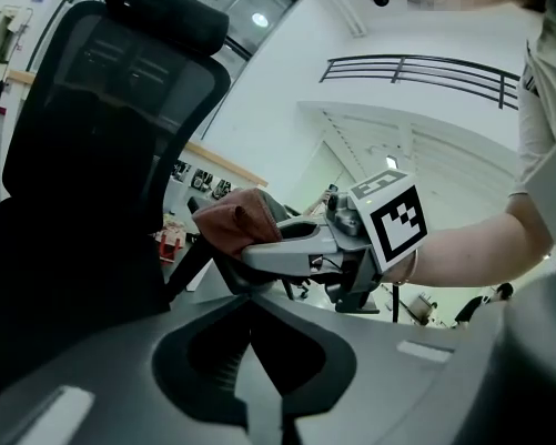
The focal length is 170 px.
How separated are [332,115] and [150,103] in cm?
392.5

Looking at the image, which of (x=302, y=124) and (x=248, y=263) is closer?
(x=248, y=263)

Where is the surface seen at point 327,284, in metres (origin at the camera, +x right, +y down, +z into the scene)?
(0.061, 0.074, 0.197)

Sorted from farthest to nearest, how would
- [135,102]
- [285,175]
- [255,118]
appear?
1. [285,175]
2. [255,118]
3. [135,102]

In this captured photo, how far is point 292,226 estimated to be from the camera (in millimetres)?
224

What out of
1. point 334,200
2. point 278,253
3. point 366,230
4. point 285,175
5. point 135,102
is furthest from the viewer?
point 285,175

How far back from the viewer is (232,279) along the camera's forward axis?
192 mm

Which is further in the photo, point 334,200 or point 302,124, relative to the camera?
point 302,124

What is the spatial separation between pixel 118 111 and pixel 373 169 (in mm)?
5609

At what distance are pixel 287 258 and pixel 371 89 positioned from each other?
9.641 feet

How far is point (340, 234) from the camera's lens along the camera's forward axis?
0.550 ft

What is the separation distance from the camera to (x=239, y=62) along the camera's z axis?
2.220 metres

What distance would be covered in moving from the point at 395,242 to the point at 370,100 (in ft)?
8.992

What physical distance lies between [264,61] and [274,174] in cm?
220.4

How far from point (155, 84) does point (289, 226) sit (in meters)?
0.464

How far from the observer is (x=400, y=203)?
0.434 feet

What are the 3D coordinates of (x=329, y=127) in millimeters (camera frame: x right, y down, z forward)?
(1272, -2239, 3666)

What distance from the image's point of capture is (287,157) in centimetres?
351.2

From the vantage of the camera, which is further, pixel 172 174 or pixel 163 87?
pixel 172 174

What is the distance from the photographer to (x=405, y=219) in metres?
0.135

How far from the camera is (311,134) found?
3.527m

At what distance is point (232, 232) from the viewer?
181 millimetres

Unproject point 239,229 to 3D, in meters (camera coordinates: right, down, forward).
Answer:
(-0.042, 0.007, 0.180)
